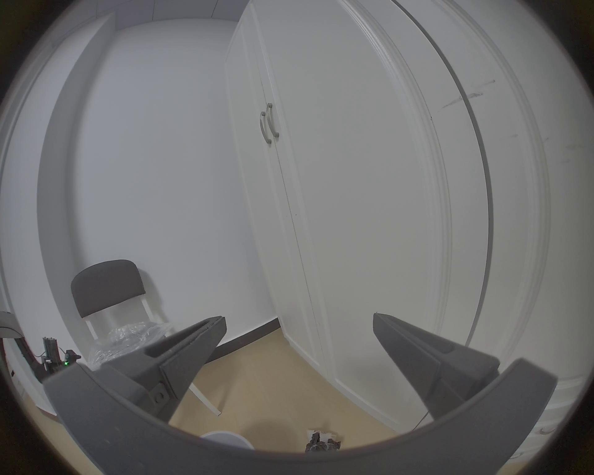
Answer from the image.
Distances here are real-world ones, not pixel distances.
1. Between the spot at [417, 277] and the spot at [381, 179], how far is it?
approx. 15.3 cm
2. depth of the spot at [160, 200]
approx. 68.7 cm
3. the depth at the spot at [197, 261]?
approx. 81.0 cm
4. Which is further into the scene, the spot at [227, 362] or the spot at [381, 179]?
the spot at [227, 362]
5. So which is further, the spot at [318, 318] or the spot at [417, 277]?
the spot at [318, 318]
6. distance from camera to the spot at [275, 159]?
approx. 42.2 cm
